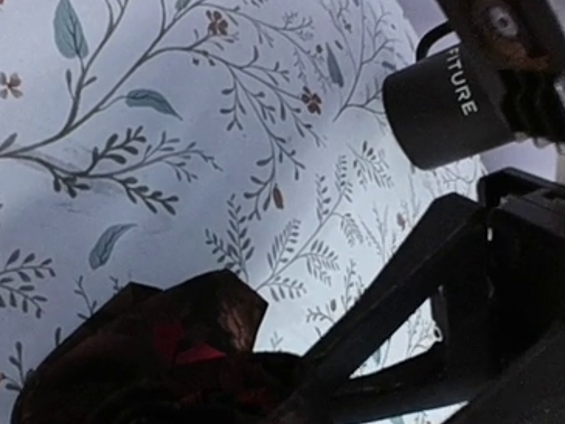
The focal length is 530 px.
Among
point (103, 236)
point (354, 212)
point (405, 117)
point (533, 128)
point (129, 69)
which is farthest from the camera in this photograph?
point (405, 117)

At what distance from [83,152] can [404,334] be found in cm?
21.8

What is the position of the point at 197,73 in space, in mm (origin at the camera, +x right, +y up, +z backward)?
(-38, 63, -233)

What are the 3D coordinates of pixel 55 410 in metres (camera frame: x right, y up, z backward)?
(-0.060, -0.051, -0.123)

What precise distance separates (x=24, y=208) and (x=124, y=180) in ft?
0.139

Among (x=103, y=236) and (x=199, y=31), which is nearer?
(x=103, y=236)

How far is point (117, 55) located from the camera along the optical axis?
19.9 cm

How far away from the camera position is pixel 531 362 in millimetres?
95

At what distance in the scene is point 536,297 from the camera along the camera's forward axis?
0.133 m

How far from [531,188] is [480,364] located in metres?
0.057

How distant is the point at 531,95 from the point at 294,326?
157 millimetres

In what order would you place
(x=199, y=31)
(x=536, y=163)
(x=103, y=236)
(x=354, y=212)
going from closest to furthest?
(x=103, y=236)
(x=199, y=31)
(x=354, y=212)
(x=536, y=163)

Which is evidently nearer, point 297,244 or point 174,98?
point 174,98

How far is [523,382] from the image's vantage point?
3.66 inches

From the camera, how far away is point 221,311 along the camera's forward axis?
0.595 feet

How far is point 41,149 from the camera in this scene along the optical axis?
0.162 metres

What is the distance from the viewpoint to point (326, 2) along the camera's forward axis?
0.365 m

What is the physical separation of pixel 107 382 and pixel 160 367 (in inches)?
0.74

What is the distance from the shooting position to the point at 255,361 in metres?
0.132

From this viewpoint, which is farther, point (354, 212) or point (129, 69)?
point (354, 212)

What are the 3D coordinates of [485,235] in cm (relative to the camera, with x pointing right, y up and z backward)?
(5.8, -0.6, -14.4)

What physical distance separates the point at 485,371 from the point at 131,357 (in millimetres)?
111

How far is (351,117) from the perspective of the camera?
0.337 m
